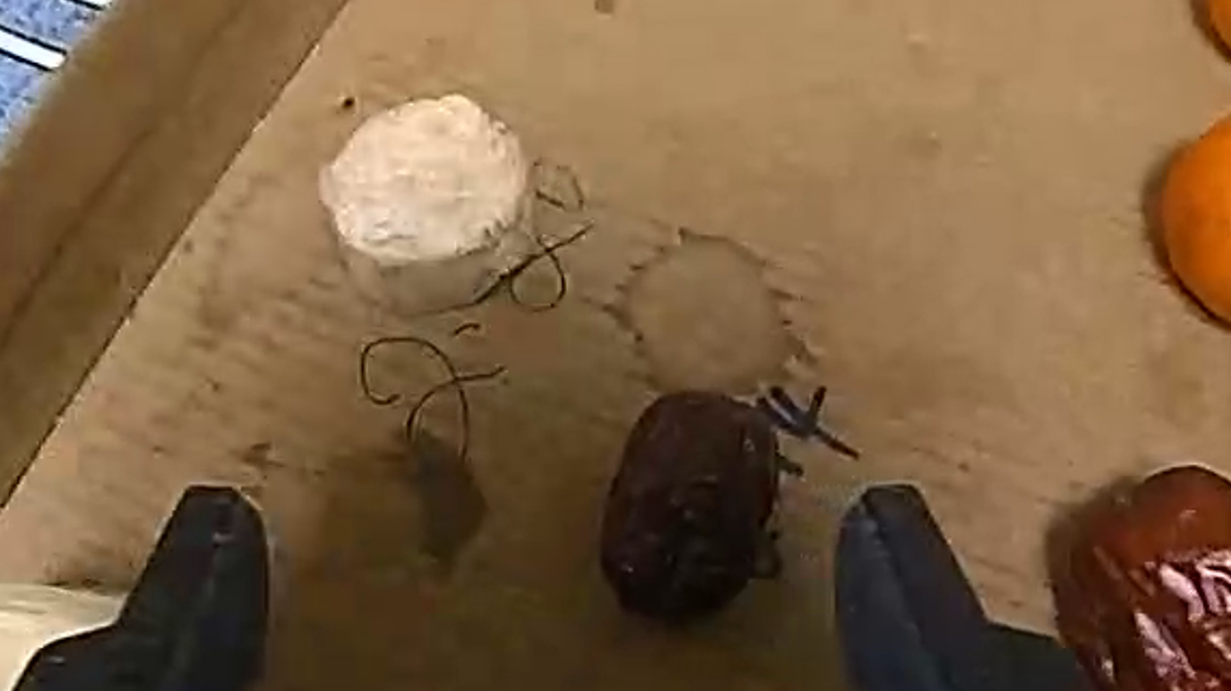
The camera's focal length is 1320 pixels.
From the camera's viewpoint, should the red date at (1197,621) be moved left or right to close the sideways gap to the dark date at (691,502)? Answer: Left
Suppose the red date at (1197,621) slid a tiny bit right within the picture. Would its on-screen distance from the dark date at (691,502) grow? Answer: Yes
